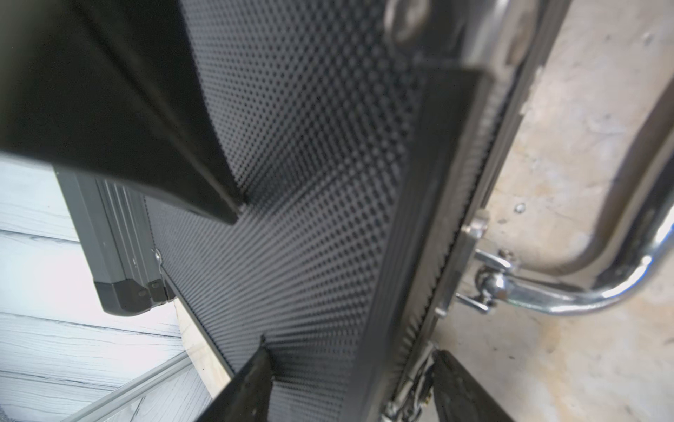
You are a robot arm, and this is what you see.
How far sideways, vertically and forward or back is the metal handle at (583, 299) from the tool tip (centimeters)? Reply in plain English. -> About 6.9 centimeters to the right, 3.9 centimeters up and 1.2 centimeters back.
